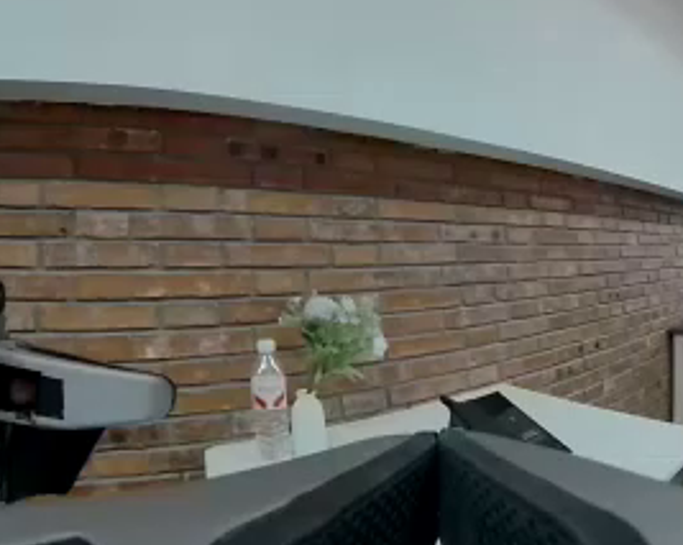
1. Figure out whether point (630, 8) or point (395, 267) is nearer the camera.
point (395, 267)
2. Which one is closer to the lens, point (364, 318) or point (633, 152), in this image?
point (364, 318)
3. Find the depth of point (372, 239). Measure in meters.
approximately 0.954 metres
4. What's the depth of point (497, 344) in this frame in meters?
approximately 1.077 metres
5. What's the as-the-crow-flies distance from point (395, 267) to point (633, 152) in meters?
approximately 1.106 metres
